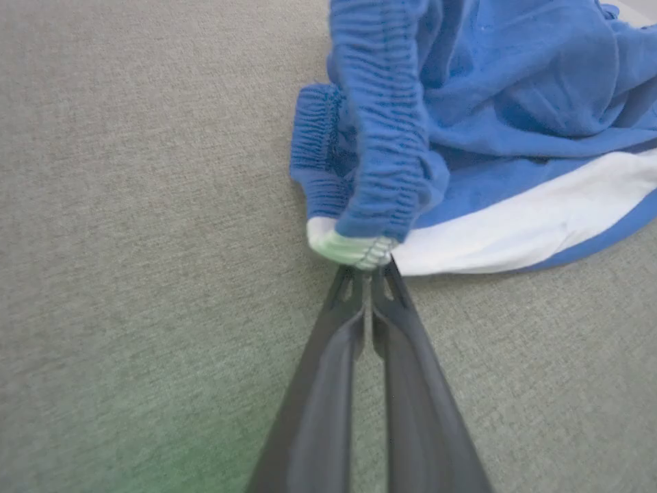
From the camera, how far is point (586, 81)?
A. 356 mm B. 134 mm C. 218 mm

B

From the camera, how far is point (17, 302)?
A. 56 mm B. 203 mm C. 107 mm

C

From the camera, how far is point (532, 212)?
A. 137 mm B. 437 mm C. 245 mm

A

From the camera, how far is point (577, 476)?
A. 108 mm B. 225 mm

A

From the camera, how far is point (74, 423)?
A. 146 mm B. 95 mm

B

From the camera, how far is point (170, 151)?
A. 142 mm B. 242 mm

A

